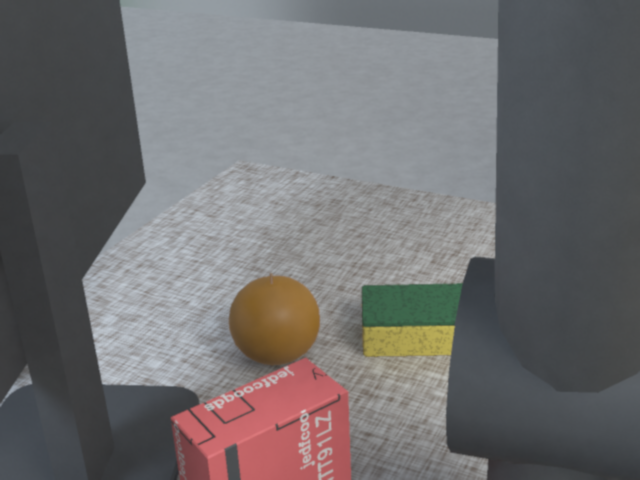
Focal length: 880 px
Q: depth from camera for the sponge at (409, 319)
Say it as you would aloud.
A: Seventy-eight centimetres
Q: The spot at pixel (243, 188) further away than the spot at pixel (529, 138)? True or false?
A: True
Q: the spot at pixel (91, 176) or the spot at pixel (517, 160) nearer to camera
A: The spot at pixel (517, 160)
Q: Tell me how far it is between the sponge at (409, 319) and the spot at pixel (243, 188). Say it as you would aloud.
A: Forty-three centimetres
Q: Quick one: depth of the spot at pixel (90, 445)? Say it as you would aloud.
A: Sixty-four centimetres
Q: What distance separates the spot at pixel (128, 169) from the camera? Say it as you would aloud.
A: Eighty centimetres
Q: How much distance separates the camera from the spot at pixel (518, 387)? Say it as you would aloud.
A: Forty-two centimetres
